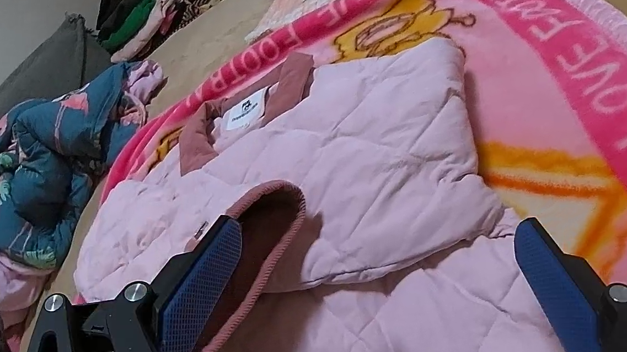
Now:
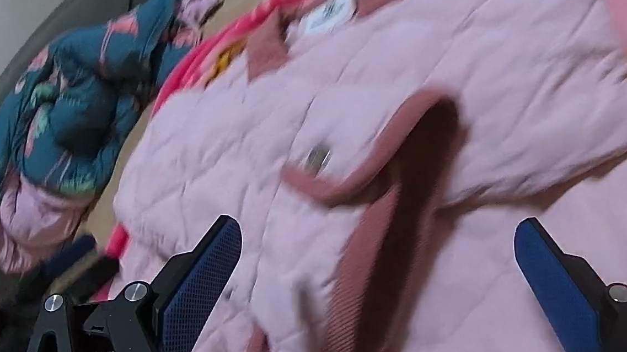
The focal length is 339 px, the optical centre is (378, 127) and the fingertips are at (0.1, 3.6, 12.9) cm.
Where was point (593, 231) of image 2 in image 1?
[422, 311]
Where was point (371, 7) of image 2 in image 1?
[275, 109]
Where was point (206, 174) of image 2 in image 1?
[142, 254]
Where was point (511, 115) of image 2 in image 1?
[353, 219]
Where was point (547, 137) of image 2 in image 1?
[378, 238]
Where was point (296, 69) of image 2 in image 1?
[215, 167]
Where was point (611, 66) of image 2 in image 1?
[450, 166]
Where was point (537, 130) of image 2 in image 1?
[371, 232]
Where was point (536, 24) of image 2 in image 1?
[386, 134]
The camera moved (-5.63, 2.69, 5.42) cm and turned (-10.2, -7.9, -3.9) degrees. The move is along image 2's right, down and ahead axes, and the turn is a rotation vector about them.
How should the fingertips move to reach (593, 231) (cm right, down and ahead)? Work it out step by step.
In image 1: (422, 311)
Lens distortion: too large to triangulate
Depth ≈ 12.8 cm
Right of the camera ≈ 9.9 cm
Down from the camera ≈ 4.8 cm
Offset = (right, down, depth) − fingertips = (9.9, 4.8, 12.8) − (0.1, 3.6, 12.9) = (9.8, 1.2, -0.1) cm
Would closing now pinch that exact spot? no
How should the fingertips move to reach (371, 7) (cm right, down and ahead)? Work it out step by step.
In image 1: (275, 109)
Lens distortion: too large to triangulate
Depth ≈ 33.3 cm
Right of the camera ≈ -0.7 cm
Down from the camera ≈ -12.4 cm
Offset = (right, down, depth) − fingertips = (-0.7, -12.4, 33.3) − (0.1, 3.6, 12.9) = (-0.8, -16.0, 20.4) cm
Would closing now pinch that exact spot? no
